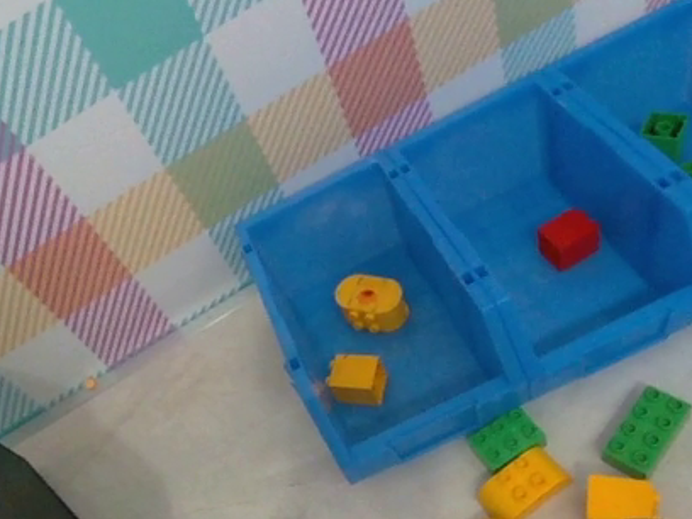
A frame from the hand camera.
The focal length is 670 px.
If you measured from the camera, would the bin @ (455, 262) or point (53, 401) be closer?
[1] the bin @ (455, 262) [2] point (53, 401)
[1] the bin @ (455, 262)
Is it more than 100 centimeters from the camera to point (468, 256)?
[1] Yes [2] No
[2] No
